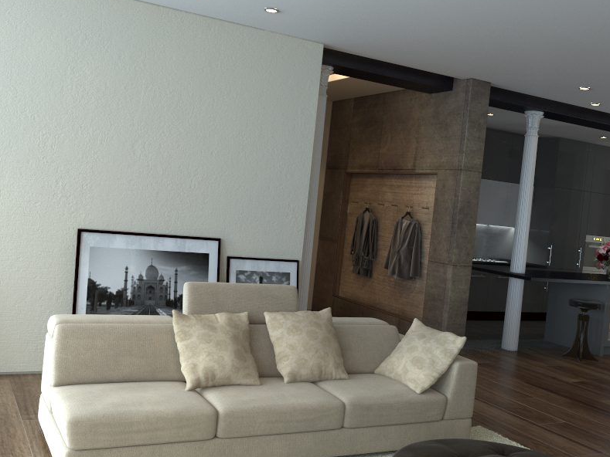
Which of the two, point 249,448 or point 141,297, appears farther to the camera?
point 141,297

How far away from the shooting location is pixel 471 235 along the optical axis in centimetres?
726

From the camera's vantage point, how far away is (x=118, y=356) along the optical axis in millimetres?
3971

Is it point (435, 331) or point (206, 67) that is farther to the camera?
point (206, 67)

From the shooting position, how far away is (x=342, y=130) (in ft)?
30.8

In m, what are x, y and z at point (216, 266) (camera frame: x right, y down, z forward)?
(-0.75, 0.33, 5.90)

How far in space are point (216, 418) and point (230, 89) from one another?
312cm

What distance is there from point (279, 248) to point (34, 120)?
7.58ft

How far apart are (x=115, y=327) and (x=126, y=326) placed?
67 mm

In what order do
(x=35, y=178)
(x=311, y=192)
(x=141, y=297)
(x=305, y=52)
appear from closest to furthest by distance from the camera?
(x=35, y=178)
(x=141, y=297)
(x=305, y=52)
(x=311, y=192)

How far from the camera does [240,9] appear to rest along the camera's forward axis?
17.8 feet

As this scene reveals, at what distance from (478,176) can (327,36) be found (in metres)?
2.35

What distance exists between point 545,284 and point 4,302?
27.7ft

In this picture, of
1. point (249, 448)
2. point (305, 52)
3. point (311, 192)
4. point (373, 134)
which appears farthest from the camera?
point (373, 134)

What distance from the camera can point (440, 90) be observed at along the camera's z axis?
293 inches

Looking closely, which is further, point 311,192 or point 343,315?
point 343,315

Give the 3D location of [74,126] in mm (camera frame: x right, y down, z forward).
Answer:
(-1783, -794, 5330)

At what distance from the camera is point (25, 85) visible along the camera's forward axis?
5.15 meters

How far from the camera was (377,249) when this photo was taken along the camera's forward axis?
8.60 meters

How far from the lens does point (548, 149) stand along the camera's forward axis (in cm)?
1110

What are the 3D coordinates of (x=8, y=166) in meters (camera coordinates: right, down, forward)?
(-2.20, -0.46, 5.14)

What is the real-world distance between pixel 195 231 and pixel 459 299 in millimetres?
3010

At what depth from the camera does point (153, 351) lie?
13.4 feet
